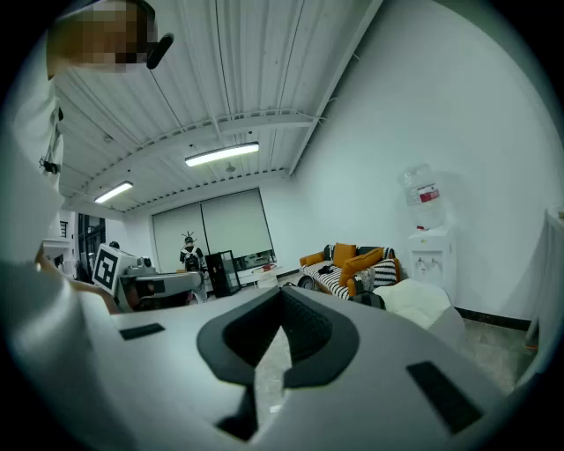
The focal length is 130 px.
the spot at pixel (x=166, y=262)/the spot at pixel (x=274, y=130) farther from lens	The spot at pixel (x=166, y=262)
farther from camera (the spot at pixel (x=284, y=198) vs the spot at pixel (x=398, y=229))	The spot at pixel (x=284, y=198)
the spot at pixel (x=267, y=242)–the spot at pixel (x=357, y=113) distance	3.40m
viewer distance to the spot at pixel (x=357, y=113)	1.19m
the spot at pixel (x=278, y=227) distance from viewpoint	3.62m
